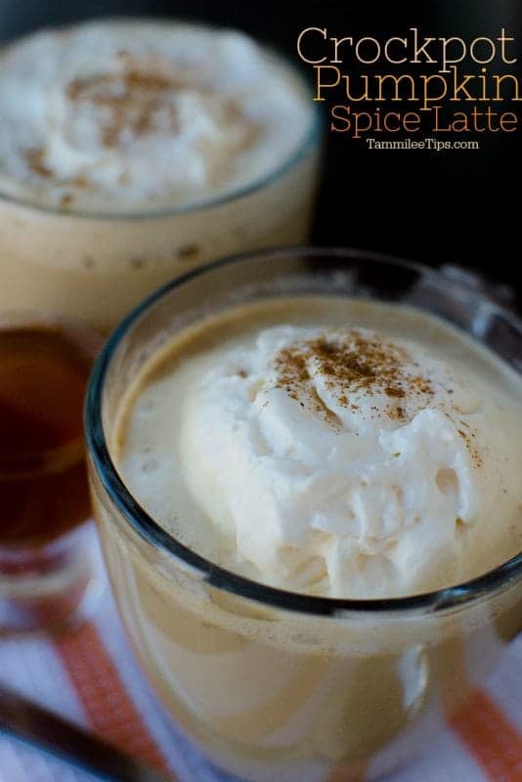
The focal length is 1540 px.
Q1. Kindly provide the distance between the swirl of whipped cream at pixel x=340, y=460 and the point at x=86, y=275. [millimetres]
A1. Roughly 116 mm

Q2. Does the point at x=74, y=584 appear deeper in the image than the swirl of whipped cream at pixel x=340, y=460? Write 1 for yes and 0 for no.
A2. 1

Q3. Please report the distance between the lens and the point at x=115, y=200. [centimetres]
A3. Roughly 36.3 cm

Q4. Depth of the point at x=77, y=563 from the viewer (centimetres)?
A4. Roughly 35.7 cm

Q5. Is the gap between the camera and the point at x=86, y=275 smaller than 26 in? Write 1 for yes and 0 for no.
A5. 1

